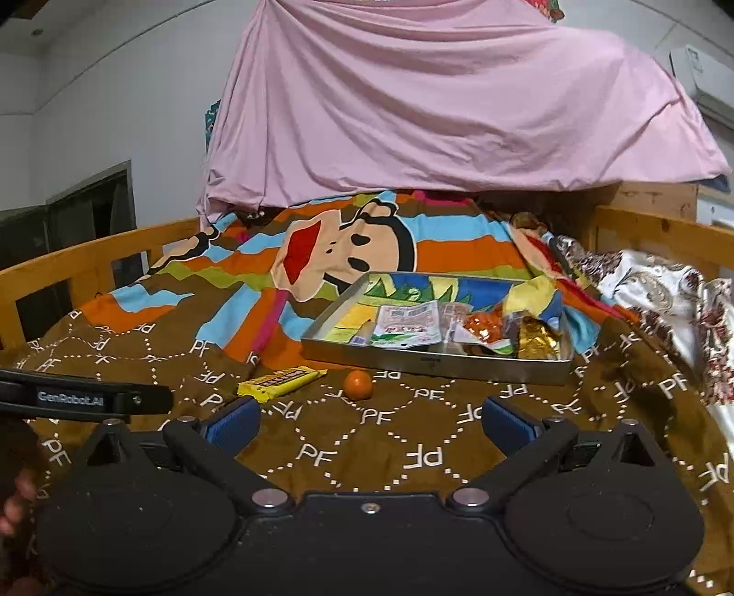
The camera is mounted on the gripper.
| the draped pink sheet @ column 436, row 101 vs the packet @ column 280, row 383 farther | the draped pink sheet |
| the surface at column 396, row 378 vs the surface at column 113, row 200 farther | the surface at column 113, row 200 |
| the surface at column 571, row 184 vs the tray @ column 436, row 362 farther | the surface at column 571, row 184 |
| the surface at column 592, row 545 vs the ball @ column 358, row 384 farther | the ball @ column 358, row 384 |
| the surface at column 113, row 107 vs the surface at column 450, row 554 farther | the surface at column 113, row 107 |
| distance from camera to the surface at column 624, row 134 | 0.56 meters |
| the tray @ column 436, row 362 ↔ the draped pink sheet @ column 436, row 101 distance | 0.71 meters |
